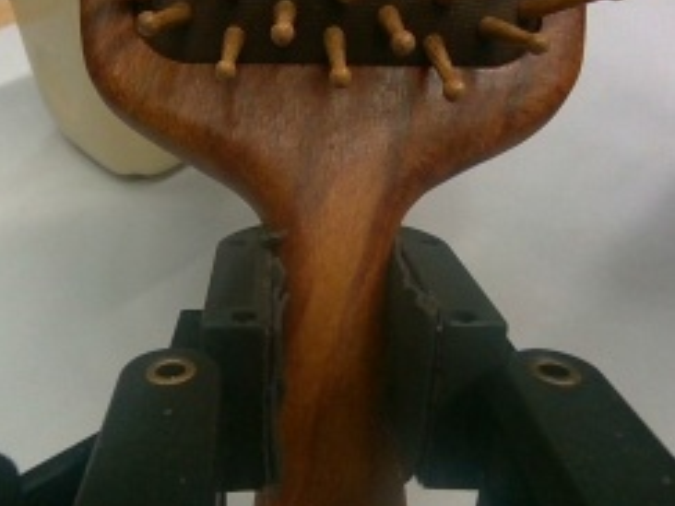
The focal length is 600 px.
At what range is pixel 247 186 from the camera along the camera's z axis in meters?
0.094

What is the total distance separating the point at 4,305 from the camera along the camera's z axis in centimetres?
21.5

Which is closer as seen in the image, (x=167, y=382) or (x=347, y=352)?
(x=167, y=382)

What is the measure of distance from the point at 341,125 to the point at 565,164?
23.2 centimetres

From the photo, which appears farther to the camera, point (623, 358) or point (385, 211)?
point (623, 358)

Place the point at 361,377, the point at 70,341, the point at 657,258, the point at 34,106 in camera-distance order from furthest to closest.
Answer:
the point at 34,106, the point at 657,258, the point at 70,341, the point at 361,377

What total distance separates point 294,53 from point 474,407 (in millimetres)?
59

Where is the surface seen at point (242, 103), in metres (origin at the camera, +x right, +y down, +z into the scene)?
(-0.015, -0.024, 0.094)

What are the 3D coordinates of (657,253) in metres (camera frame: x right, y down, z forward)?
(0.130, 0.000, 0.262)

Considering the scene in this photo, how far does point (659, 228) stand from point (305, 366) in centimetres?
23.4

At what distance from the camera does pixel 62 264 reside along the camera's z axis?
232mm

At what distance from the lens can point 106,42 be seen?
0.305 ft

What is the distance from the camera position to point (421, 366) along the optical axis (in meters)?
0.079

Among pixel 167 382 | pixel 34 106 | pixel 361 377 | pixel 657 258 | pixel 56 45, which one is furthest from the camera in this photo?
pixel 34 106

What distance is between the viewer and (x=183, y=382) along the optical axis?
67mm

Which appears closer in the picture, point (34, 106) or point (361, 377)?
point (361, 377)

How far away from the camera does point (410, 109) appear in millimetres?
97

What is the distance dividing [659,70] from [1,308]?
1.212 ft

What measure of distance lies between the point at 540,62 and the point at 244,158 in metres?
0.051

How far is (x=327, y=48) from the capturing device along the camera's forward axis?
0.094 meters

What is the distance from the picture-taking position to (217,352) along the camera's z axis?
0.238 feet

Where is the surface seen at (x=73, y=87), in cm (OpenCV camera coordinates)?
(-11.0, -6.9, 23.9)
